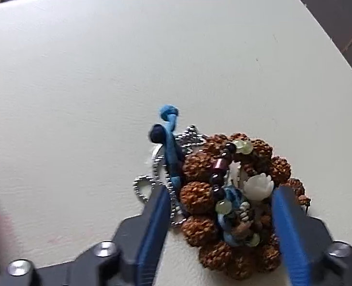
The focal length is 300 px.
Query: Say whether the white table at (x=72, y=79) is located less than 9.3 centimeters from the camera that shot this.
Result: No.
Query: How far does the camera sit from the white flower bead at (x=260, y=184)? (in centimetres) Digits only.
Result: 17.3
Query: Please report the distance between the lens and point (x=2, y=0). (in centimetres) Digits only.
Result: 81.1
